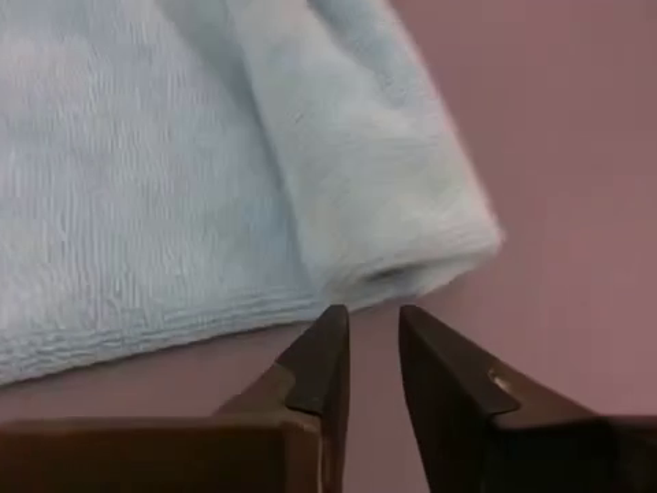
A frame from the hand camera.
A string stretched from the point at (238, 282) to the point at (511, 274) would measure 10.4 cm.
The Euclidean distance from the point at (330, 349) to the point at (277, 219) measures 7.4 cm.
The camera is separated from the point at (330, 349) by 7.9 cm.
The direct distance between the point at (188, 295) and the point at (252, 212) works out to 3.3 cm.
From the viewpoint of this photo, the point at (252, 212) is 14.5 cm away.
From the lens, the point at (277, 219) is about 14.6 cm away.
Measured from the camera, the point at (511, 274) is 17.1 cm away.
The camera depth at the point at (188, 299) is 13.0 cm.
